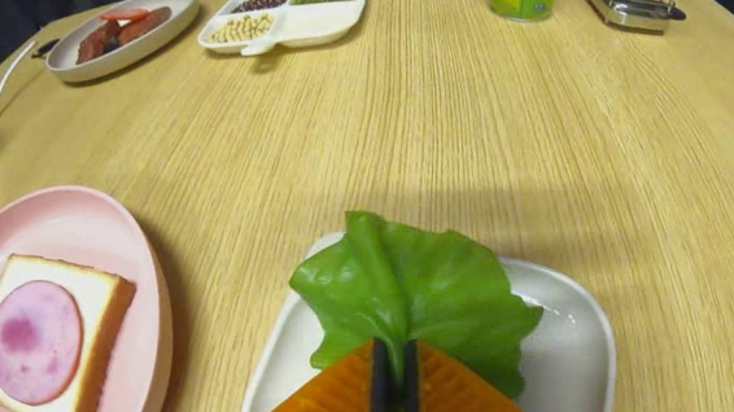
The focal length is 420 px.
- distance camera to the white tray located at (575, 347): 15.2 centimetres
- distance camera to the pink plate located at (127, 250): 20.6 centimetres
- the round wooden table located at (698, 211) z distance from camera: 18.9 centimetres
